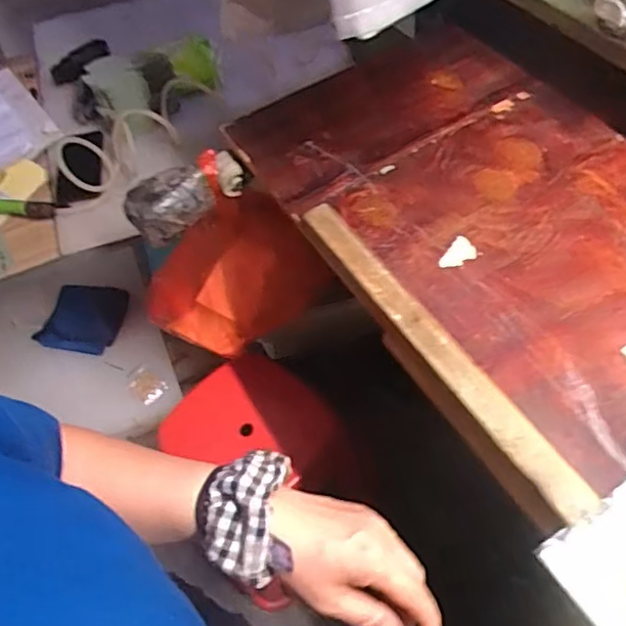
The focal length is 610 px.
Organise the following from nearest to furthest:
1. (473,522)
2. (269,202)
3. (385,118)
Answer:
(385,118) < (269,202) < (473,522)

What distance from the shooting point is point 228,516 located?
40.1 centimetres

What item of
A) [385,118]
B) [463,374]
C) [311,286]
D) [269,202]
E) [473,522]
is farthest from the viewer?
[473,522]

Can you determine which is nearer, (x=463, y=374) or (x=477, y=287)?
(x=463, y=374)

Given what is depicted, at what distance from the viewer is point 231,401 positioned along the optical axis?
1073 millimetres

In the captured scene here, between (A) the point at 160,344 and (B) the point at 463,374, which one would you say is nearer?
(B) the point at 463,374

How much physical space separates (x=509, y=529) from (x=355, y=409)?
422 millimetres

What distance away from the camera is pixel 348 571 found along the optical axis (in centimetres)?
39.3

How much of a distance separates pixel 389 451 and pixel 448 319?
0.909 meters

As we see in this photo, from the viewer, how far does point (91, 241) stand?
0.926 m

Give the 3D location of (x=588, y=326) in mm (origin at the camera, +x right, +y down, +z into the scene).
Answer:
(262, 13, 578)

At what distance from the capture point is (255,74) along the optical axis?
3.725 ft

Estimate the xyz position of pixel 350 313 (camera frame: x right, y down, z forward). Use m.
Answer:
(0.075, 0.001, 1.222)

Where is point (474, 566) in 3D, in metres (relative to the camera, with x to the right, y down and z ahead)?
(0.339, 0.532, 1.280)

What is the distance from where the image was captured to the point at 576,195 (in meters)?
0.669

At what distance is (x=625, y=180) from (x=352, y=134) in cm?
31.5

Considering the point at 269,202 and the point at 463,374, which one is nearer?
the point at 463,374

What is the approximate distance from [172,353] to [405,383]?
52.6cm

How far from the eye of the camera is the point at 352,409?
1.452 m

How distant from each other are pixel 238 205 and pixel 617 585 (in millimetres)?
636

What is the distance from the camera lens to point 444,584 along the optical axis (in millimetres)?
1272

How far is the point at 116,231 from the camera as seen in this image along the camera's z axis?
3.034 feet

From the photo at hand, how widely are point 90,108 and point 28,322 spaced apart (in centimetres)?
50.6
